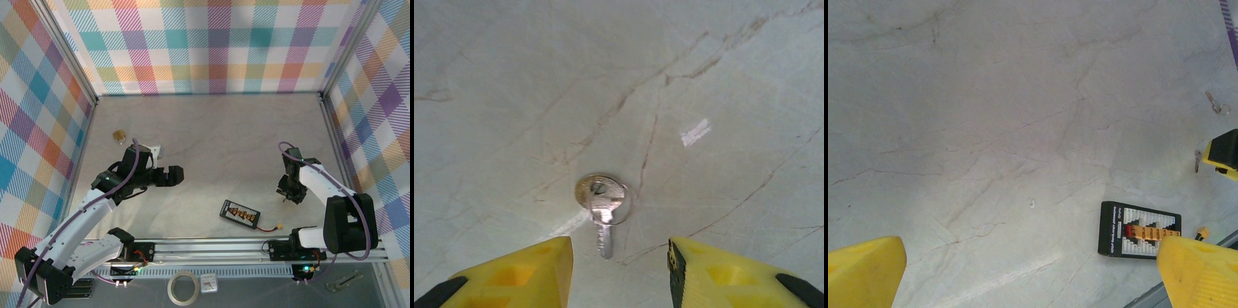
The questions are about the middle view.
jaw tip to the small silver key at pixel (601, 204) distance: 2.1 cm
